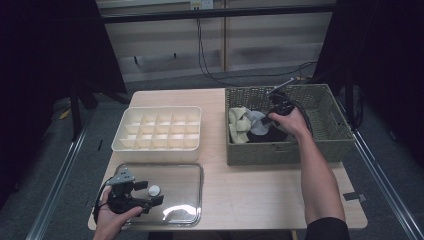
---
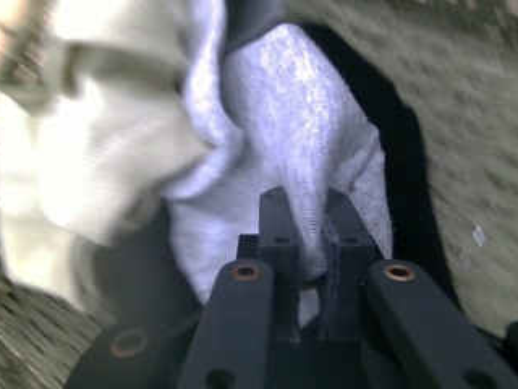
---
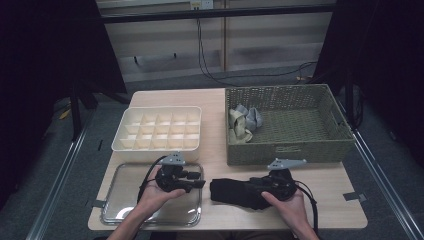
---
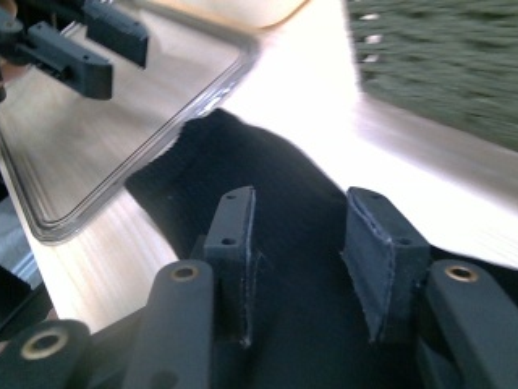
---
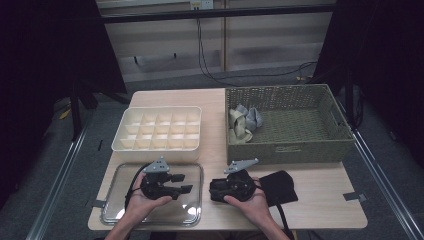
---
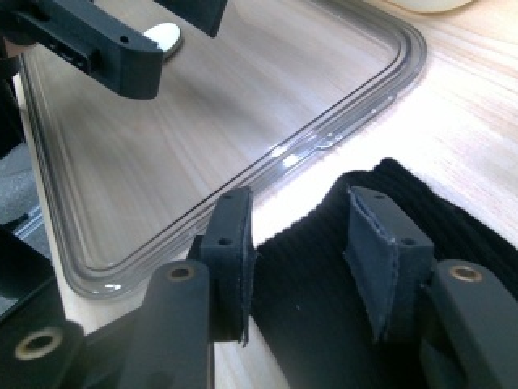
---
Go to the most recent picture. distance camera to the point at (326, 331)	9 cm
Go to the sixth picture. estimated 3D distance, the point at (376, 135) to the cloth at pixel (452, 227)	7 cm
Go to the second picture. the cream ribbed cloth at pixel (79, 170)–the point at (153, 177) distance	3 cm
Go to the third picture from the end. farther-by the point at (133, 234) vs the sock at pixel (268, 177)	3 cm
